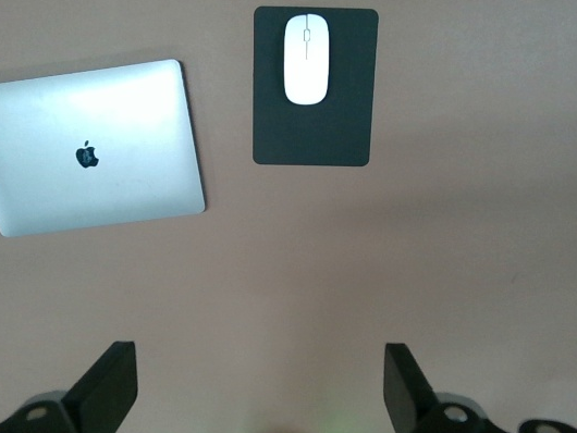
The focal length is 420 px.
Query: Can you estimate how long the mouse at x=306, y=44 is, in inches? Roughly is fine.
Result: Roughly 4 in.
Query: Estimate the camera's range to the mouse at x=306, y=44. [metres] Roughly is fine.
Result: Roughly 0.54 m.
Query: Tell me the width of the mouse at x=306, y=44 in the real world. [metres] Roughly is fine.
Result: Roughly 0.06 m.
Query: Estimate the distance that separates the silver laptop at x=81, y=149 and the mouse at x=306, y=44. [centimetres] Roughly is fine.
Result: Roughly 34 cm.
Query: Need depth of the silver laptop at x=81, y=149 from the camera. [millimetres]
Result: Roughly 584 mm.
